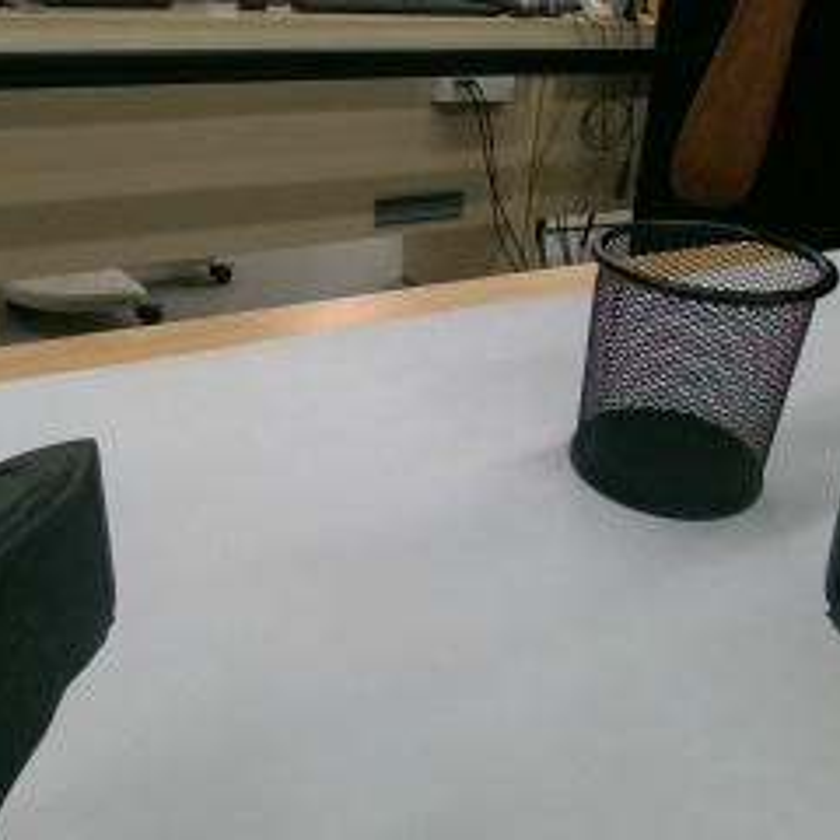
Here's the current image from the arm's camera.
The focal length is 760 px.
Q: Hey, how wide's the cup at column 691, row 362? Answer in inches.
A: 2.9 inches.
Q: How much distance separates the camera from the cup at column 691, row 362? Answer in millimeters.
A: 275 millimeters.
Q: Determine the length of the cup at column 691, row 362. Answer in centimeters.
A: 12.1 centimeters.
